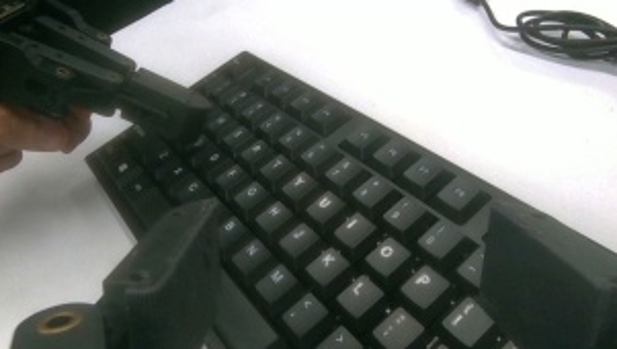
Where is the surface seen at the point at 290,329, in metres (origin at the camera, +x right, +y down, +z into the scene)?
(-0.007, 0.057, 0.160)

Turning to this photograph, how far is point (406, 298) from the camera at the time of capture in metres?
0.157

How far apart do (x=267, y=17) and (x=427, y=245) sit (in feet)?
0.920

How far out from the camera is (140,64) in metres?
0.380

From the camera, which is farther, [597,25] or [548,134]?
[597,25]

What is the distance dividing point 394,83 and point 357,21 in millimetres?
88

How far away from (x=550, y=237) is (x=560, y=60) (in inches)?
8.69

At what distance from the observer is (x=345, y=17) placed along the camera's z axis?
353 millimetres

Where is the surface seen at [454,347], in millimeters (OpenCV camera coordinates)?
(48, 57, 144)

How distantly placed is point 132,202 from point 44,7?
10.7 centimetres

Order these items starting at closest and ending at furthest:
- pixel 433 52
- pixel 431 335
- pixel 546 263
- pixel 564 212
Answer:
pixel 546 263 → pixel 431 335 → pixel 564 212 → pixel 433 52

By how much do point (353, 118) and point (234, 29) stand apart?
19.5 centimetres

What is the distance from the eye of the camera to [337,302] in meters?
0.163

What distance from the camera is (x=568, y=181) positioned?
0.658ft

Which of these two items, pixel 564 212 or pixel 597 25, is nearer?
pixel 564 212

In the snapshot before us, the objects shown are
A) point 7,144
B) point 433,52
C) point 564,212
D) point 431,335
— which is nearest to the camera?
point 431,335

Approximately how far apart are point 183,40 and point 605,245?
347 mm

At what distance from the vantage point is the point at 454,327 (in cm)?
14.5

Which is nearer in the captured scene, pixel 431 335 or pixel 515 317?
pixel 515 317

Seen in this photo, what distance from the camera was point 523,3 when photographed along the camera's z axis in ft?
1.015

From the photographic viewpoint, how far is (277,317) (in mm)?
168

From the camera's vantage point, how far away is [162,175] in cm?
24.2

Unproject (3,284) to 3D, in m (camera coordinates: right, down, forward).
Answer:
(-0.166, 0.060, 0.239)
